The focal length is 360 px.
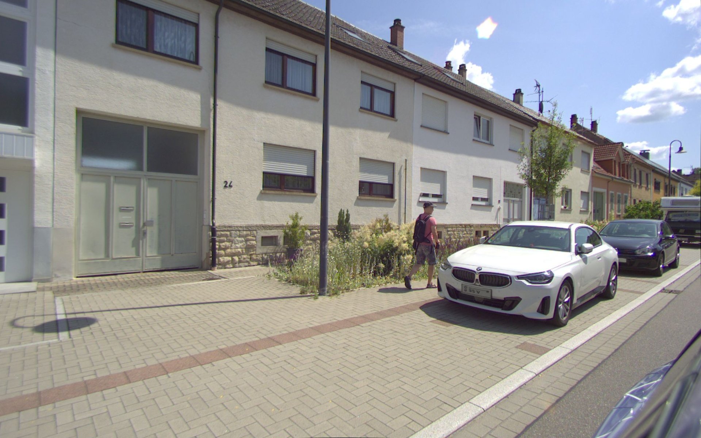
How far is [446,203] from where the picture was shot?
615 inches

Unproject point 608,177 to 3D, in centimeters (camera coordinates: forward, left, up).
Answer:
(2946, -2137, 293)

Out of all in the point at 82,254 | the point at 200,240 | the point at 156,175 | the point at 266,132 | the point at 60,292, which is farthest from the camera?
the point at 266,132

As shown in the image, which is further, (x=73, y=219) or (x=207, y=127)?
(x=207, y=127)

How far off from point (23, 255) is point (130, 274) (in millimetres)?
1902

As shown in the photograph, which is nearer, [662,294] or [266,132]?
[662,294]

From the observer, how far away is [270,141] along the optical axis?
1035cm

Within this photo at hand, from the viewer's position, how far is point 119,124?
323 inches

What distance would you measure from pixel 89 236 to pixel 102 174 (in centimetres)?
134

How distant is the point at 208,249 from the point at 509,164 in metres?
15.9

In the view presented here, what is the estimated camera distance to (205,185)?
935cm

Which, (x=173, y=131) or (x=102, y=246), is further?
(x=173, y=131)

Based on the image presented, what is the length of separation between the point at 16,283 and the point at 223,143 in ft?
16.6

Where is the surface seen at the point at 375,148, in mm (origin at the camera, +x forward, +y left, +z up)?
(12874, -1037, 2267)

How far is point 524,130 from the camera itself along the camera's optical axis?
66.2ft

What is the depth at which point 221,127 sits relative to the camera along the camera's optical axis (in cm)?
945

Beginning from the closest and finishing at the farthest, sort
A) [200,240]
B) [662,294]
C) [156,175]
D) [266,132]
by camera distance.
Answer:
[662,294] < [156,175] < [200,240] < [266,132]

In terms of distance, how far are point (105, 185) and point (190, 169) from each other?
1.89 meters

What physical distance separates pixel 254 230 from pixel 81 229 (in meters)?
3.86

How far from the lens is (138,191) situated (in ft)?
28.0

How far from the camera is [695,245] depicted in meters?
19.2

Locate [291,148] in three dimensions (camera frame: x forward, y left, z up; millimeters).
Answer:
(10871, 1637, 1923)

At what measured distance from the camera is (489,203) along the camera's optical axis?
17792mm
